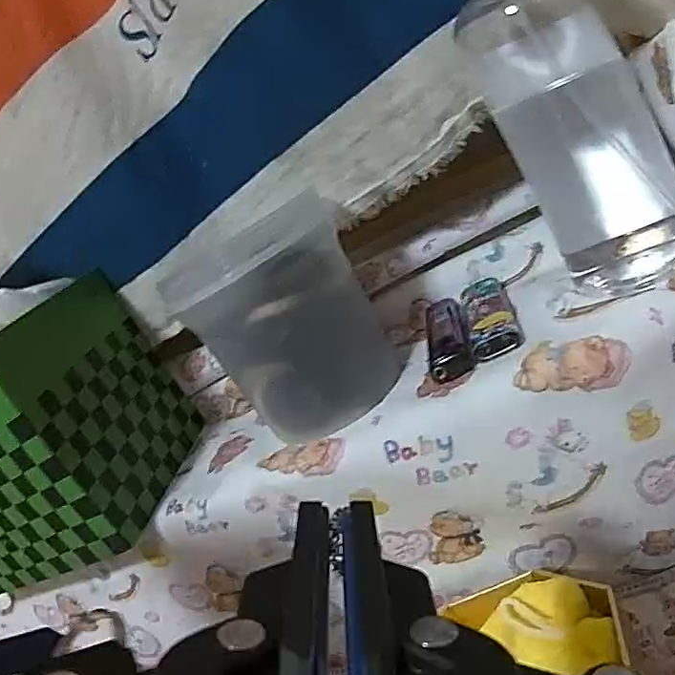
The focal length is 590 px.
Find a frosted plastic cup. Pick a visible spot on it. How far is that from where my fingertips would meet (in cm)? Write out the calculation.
Where the fingertips would meet: pixel (337, 527), depth ≈ 12.9 cm
Frosted plastic cup: pixel (276, 302), depth ≈ 25.8 cm
Forward = object depth − fingertip depth = 25.8 − 12.9 = 12.9 cm
Right of the fingertips ≈ -2.6 cm
Down from the fingertips ≈ -6.5 cm
Total distance = √(forward² + right² + down²) = √(12.9² + (-2.6)² + (-6.5)²) = 14.7 cm
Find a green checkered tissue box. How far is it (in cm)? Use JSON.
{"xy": [37, 461], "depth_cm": 26.7}
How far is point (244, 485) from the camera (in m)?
0.28
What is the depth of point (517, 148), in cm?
24.8
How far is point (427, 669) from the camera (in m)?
0.07
